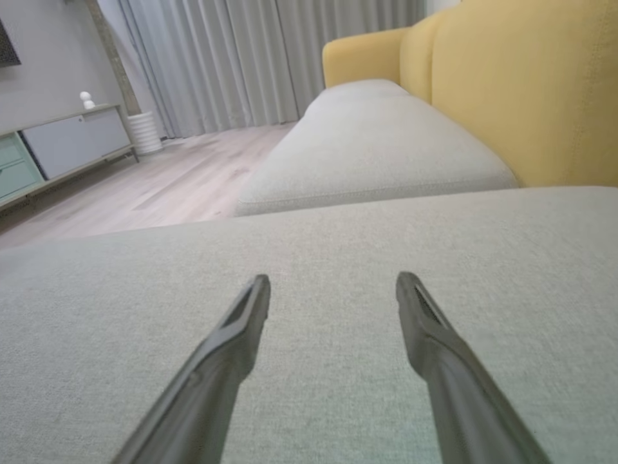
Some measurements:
Can you tell if the low media cabinet at (20, 162) is more than 3000 mm away from the camera?
A. No B. Yes
A
Could you estimate how far point (355, 278) is from the camera?
A. 140 mm B. 40 mm C. 262 mm D. 75 mm
C
Does point (176, 349) or point (325, 146) sit farther from the camera?
A. point (325, 146) B. point (176, 349)
A
What is the depth value of point (472, 61)?
A. 1831 mm B. 867 mm C. 3867 mm
B
